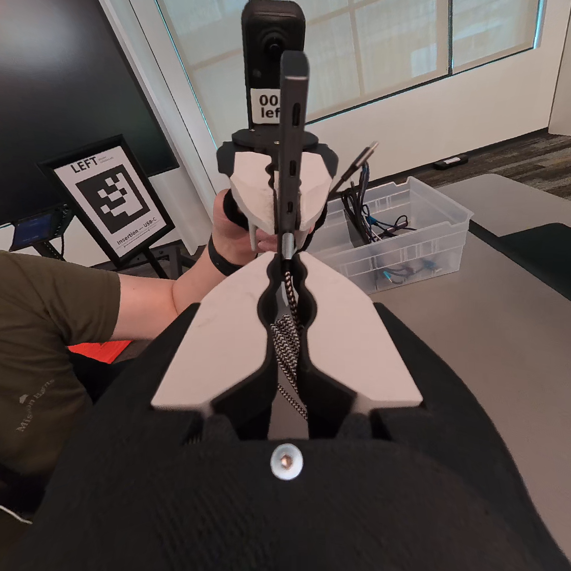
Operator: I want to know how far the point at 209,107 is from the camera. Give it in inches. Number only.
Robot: 97.2
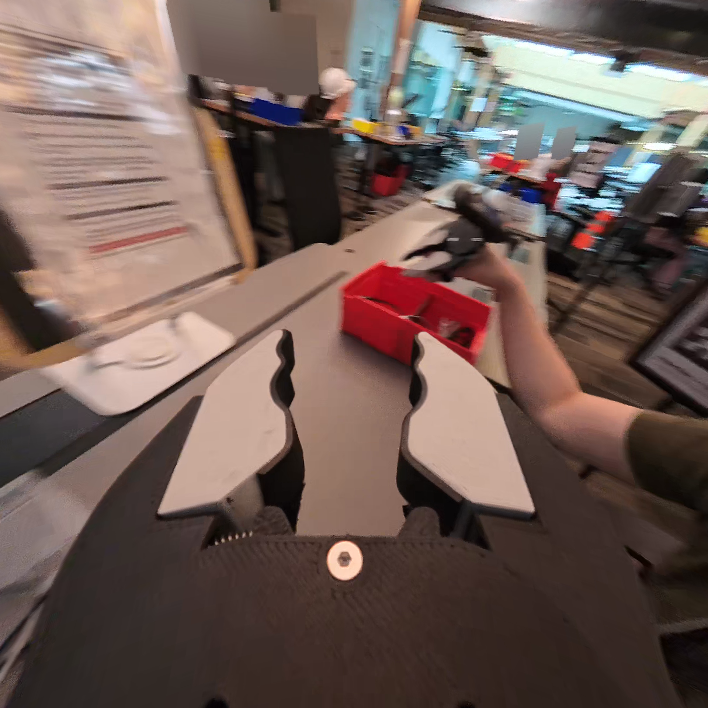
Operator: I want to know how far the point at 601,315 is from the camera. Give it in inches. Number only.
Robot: 112.3
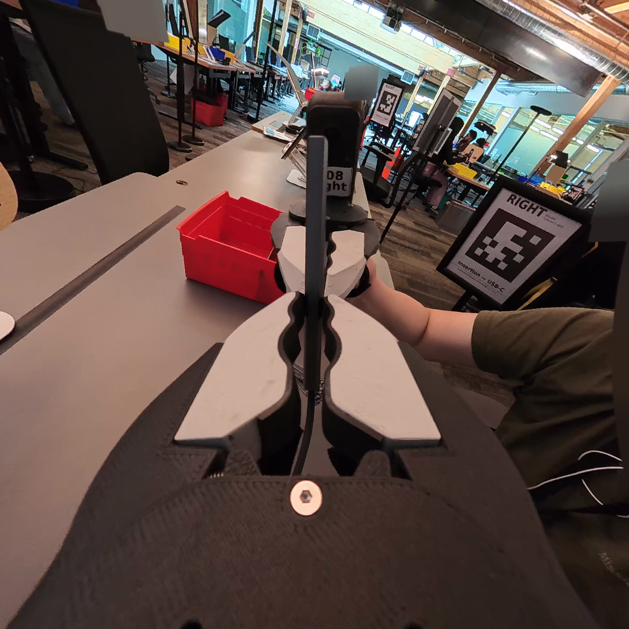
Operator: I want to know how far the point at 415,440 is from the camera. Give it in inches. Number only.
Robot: 2.5
